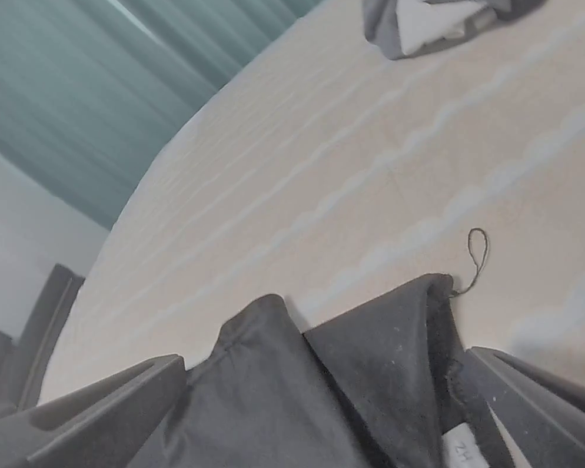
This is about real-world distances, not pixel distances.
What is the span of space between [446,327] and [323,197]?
0.15 m

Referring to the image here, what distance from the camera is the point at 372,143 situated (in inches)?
9.52

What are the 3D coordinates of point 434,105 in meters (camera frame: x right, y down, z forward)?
(0.111, -0.099, 0.210)

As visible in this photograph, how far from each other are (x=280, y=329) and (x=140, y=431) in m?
0.12

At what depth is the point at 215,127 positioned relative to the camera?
76.9 cm

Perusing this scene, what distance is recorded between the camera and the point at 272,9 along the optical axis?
4.006 ft

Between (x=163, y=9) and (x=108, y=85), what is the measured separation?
1.895 ft

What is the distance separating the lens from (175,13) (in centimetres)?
122.9

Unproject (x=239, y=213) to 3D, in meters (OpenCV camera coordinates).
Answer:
(-0.062, -0.023, 0.351)

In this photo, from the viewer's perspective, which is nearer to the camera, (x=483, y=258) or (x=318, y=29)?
(x=483, y=258)

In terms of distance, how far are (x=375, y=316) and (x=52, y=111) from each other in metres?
2.33

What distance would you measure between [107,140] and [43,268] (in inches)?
43.88

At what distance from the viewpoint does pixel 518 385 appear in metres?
0.06

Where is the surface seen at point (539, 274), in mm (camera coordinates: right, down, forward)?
(106, 20, 108)

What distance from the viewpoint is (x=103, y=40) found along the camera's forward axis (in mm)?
1307

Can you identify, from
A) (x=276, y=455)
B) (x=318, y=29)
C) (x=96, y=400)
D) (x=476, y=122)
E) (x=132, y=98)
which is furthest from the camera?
(x=132, y=98)

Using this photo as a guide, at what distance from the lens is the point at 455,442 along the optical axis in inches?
3.83

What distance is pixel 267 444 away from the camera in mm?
148

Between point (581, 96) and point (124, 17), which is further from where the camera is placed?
point (124, 17)

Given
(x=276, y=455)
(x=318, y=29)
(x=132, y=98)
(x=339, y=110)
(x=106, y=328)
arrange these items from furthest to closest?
1. (x=132, y=98)
2. (x=318, y=29)
3. (x=106, y=328)
4. (x=339, y=110)
5. (x=276, y=455)

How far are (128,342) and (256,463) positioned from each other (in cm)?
33.3

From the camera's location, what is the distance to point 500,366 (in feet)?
0.23
